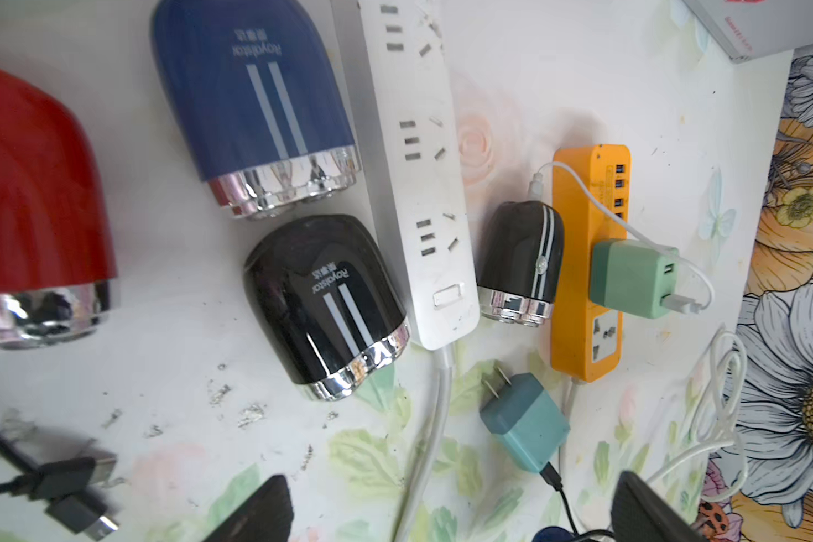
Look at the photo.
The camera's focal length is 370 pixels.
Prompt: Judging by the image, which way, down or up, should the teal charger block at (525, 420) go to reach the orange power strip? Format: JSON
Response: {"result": "up"}

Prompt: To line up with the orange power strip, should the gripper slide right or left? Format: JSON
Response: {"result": "right"}

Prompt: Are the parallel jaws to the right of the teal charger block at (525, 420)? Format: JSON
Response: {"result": false}

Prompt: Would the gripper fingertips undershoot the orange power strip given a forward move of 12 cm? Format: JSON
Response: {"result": true}

